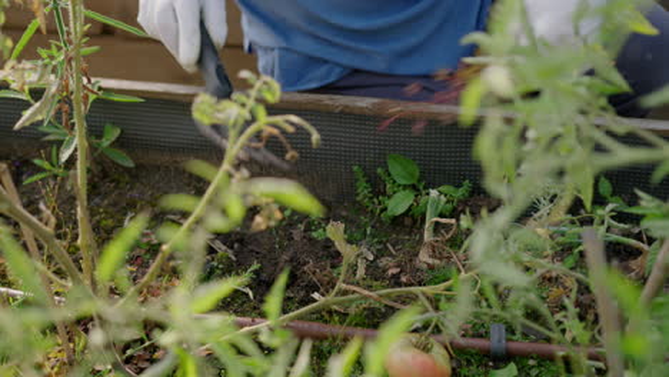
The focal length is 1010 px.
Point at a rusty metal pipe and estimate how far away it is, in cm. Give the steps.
Pixel: (455, 343)
Edge pixels: (235, 320), (603, 357)
Apparent span = √((603 - 235)² + (357 - 320)²) = 370 px
Real span ≈ 47.1 cm
Depth = focal length × real span / apparent span = 1010 × 47.1 / 370 = 128.6 cm
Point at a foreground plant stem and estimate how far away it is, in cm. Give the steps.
Pixel: (343, 300)
Edge pixels: (200, 349), (466, 274)
Apparent span = √((466 - 200)² + (349 - 274)²) = 276 px
Real span ≈ 29.4 cm
Depth = focal length × real span / apparent span = 1010 × 29.4 / 276 = 107.6 cm
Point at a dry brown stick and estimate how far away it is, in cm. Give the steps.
Pixel: (372, 296)
Edge pixels: (342, 284), (406, 307)
Apparent span = √((406 - 342)² + (307 - 284)²) = 68 px
Real span ≈ 7.3 cm
Depth = focal length × real span / apparent span = 1010 × 7.3 / 68 = 108.4 cm
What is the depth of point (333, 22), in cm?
151.9
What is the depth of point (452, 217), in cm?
152.6
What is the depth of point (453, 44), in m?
1.57
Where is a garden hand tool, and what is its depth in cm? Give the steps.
Pixel: (225, 92)
Edge pixels: (200, 24), (263, 164)
Apparent span = √((263 - 200)² + (164 - 24)²) = 154 px
Real span ≈ 22.4 cm
Depth = focal length × real span / apparent span = 1010 × 22.4 / 154 = 146.9 cm
